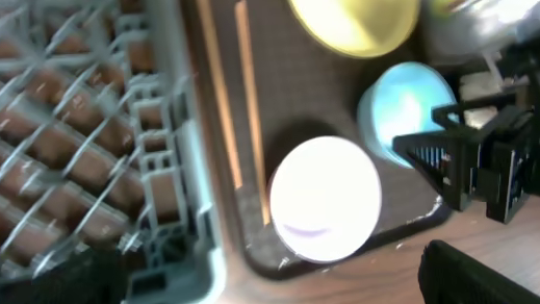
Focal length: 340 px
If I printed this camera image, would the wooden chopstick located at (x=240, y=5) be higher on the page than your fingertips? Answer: Yes.
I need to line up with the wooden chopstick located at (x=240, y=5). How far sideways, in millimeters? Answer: 29 millimeters to the left, approximately.
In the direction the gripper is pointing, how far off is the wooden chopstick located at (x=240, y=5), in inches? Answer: I'd say 12.8 inches.
